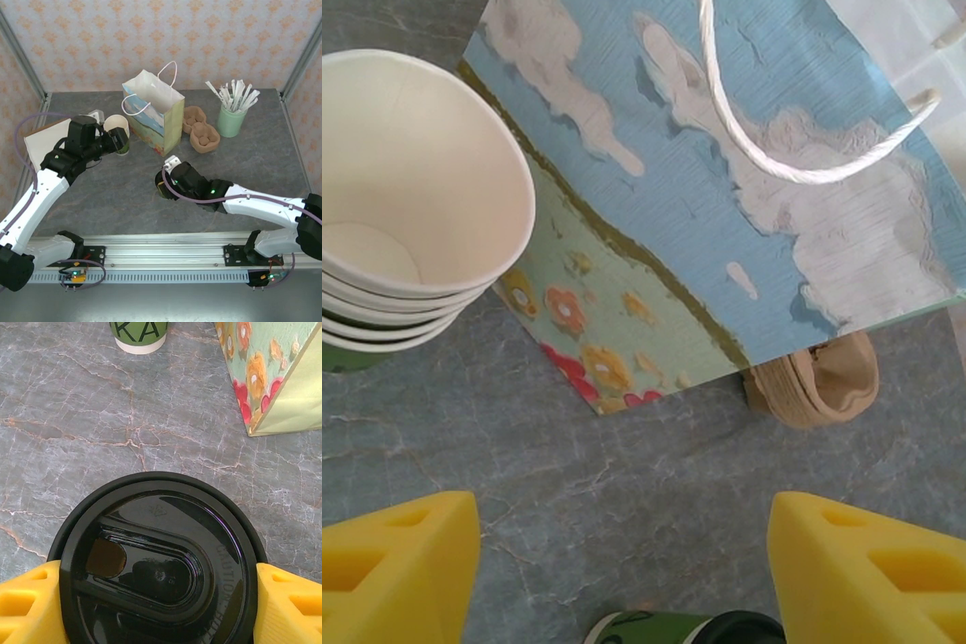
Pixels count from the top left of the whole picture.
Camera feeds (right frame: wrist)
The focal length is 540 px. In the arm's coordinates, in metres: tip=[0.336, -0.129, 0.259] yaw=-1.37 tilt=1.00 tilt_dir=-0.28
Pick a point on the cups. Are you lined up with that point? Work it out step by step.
Cups: pixel (377, 193)
Where the gripper would land if lowered straight down: (360, 530)
Offset right in the image ≈ -0.034 m, ignoring height (the point only appears right of the landing spot because of the viewpoint)
Offset up in the image ≈ 0.141 m
Image right, in the arm's axes = (cos(yaw), sin(yaw)) = (cos(-1.37), sin(-1.37)) = (0.199, -0.980)
Image up, in the arm's axes = (-sin(yaw), cos(yaw)) = (0.980, 0.199)
Move = offset right · image right + offset up · image up = -0.034 · (0.199, -0.980) + 0.141 · (0.980, 0.199) = (0.131, 0.061) m
Target = tip + move = (0.336, -0.129) + (0.131, 0.061) = (0.467, -0.068) m
Distance to move = √(0.131² + 0.061²) = 0.145 m
Lined up (within 0.02 m)? 0.145 ≥ 0.02, so no
